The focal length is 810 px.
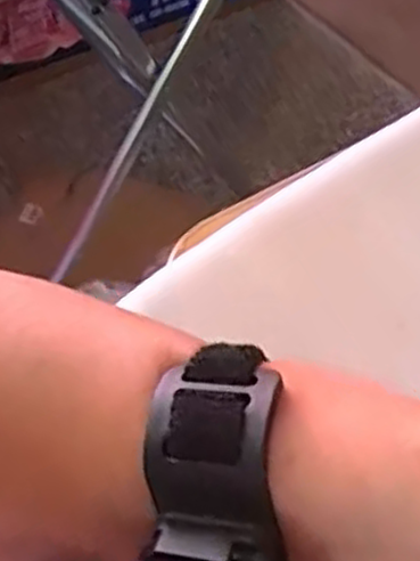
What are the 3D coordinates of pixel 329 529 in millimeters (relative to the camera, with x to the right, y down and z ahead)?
(30, 63, 221)

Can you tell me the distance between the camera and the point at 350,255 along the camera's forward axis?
0.427 meters

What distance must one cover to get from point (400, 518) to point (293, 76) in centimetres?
156.8

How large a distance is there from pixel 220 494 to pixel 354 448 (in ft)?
0.124

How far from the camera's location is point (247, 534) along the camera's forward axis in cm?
22.8

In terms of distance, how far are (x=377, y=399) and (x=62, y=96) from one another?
1405mm

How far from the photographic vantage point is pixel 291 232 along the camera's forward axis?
41.0cm

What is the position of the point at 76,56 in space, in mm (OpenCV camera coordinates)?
(-258, -431, 1526)

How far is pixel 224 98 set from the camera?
168.2cm

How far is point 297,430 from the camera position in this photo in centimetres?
22.2

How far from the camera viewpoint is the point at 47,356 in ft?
0.828

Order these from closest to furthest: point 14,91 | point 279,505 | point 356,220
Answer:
point 279,505, point 356,220, point 14,91

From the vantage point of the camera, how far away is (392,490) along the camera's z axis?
0.698ft

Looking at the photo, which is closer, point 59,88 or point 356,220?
point 356,220

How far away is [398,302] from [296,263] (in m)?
0.064

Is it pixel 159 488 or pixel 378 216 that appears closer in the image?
pixel 159 488

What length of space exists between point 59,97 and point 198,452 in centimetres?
140.0

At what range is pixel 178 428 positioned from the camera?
23.0 centimetres

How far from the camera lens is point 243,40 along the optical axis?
1846mm

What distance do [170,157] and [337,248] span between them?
1.132m

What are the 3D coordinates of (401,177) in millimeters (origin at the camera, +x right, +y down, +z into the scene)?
(102, -55, 432)

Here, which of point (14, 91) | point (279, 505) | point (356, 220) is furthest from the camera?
point (14, 91)
